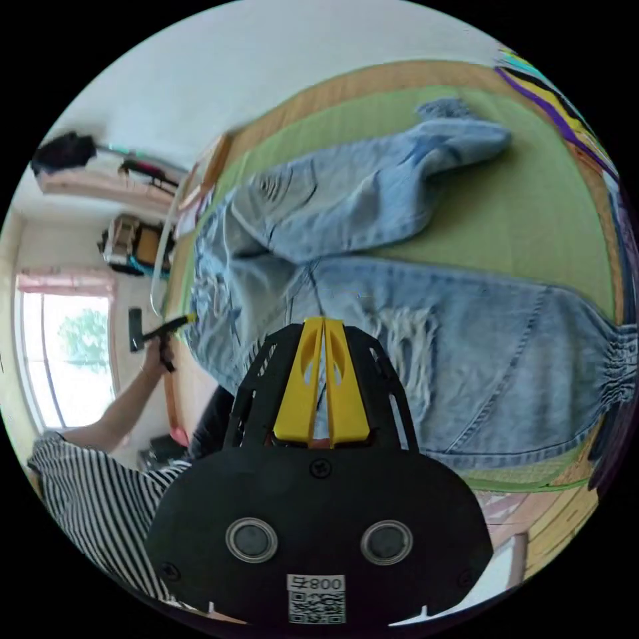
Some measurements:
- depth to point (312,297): 32.6 centimetres
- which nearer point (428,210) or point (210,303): point (428,210)
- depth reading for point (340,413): 6.7 centimetres
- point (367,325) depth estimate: 27.5 centimetres
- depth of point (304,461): 4.6 centimetres
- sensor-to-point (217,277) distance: 44.0 centimetres
